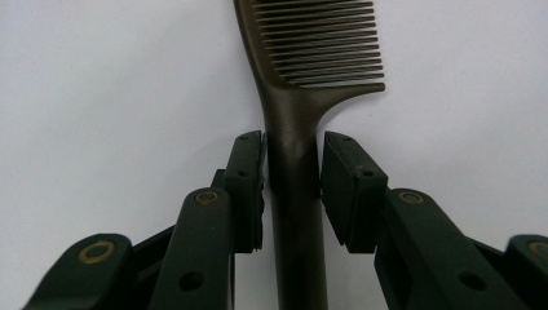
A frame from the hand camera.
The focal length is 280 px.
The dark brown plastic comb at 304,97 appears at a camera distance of 9 centimeters.
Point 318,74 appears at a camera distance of 10 centimeters.
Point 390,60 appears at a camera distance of 11 centimeters.
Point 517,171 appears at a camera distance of 11 centimeters.
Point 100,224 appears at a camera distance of 12 centimeters.
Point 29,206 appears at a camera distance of 13 centimeters.
